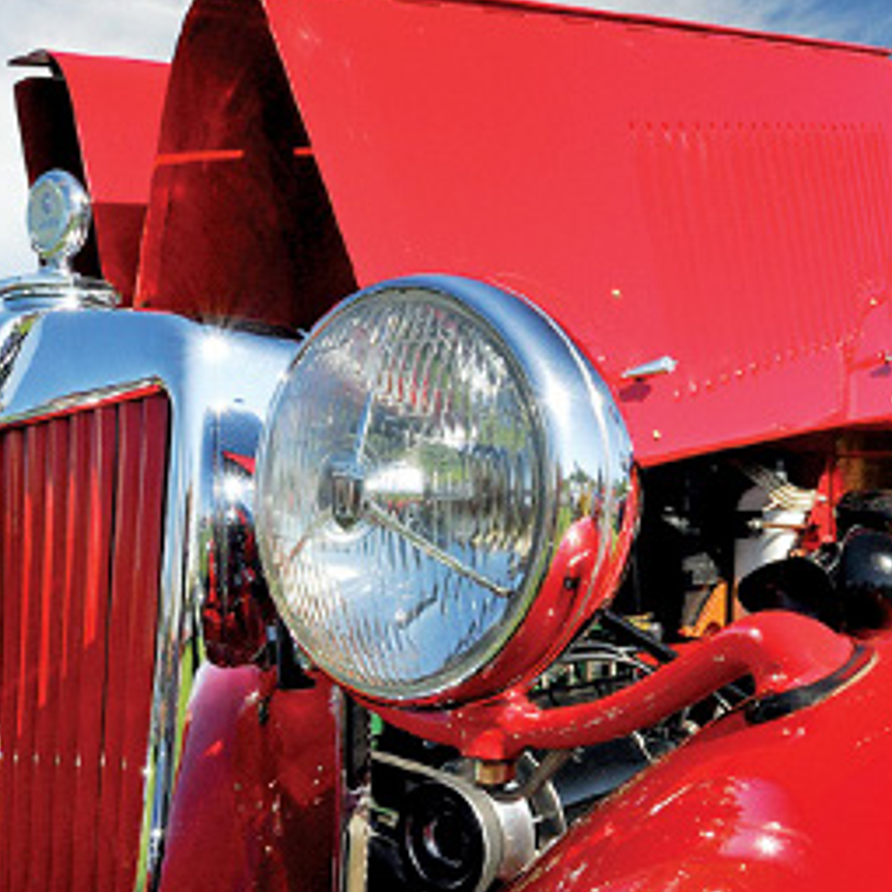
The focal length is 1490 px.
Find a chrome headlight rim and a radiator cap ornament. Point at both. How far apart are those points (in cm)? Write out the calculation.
Chrome headlight rim: pixel (557, 522), depth ≈ 64.4 cm
Radiator cap ornament: pixel (57, 250), depth ≈ 109.7 cm
Difference across the image ≈ 36.1 cm
Depth difference = 109.7 - 64.4 = 45.3 cm
Distance = √(difference across the image² + depth difference²) = √(36.1² + 45.3²) = 57.9 cm
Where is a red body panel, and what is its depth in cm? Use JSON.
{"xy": [561, 190], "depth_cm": 115.2}
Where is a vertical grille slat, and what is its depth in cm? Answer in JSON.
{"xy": [61, 760], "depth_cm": 97.1}
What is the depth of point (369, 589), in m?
0.718
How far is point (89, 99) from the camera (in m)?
1.501
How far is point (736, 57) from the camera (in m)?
1.354
